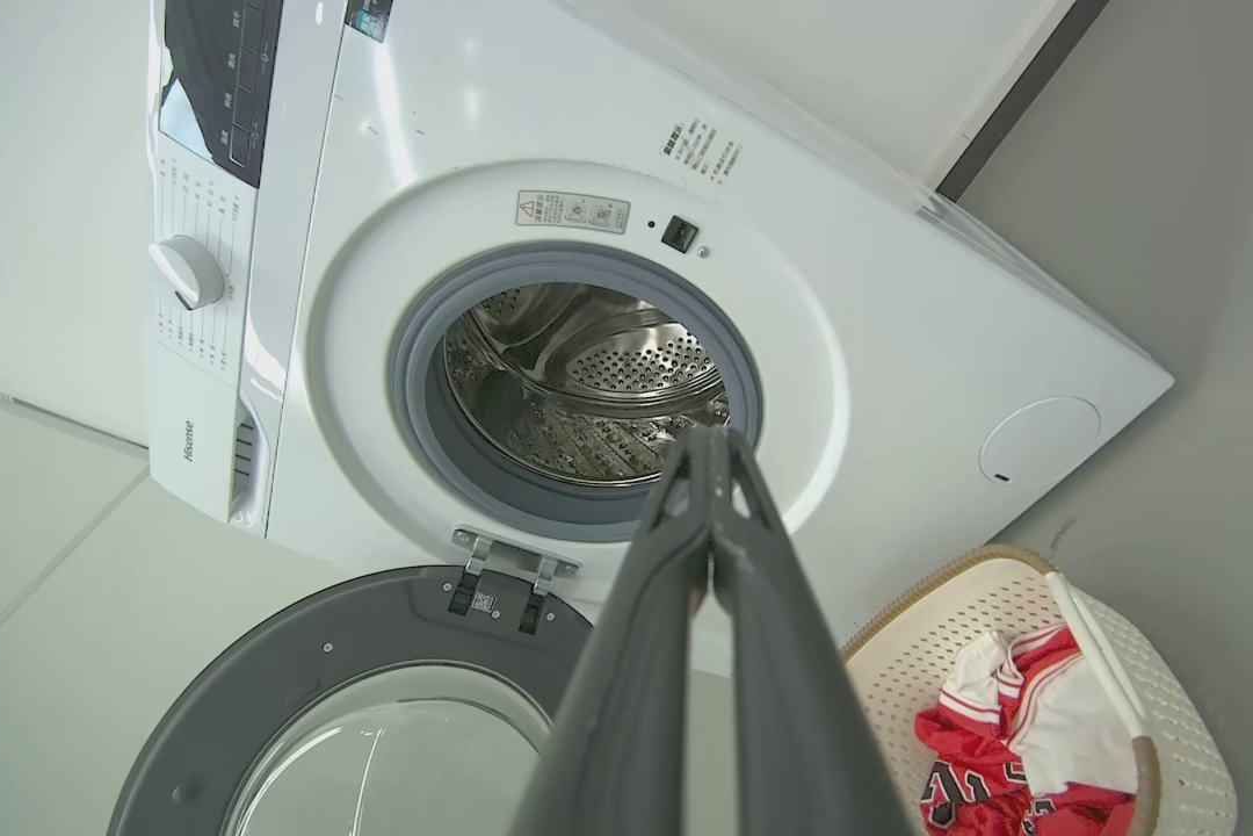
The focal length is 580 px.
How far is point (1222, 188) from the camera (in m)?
0.562
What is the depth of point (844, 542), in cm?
61.7
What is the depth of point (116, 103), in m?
0.813
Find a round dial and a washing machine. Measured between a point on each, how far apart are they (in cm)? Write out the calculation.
Round dial: pixel (181, 257), depth ~ 42.2 cm
Washing machine: pixel (527, 253), depth ~ 44.3 cm
Gap across the image ~ 25.6 cm
Depth gap = 44.3 - 42.2 = 2.1 cm
Distance = sqrt(gap across the image**2 + depth gap**2) = sqrt(25.6**2 + 2.1**2) = 25.7 cm
